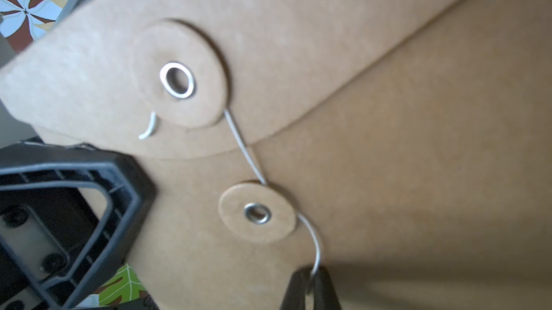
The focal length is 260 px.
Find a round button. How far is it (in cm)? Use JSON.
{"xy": [257, 213], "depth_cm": 8.0}
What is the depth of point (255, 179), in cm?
7.5
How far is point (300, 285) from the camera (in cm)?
8.5
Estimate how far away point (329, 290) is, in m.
0.08
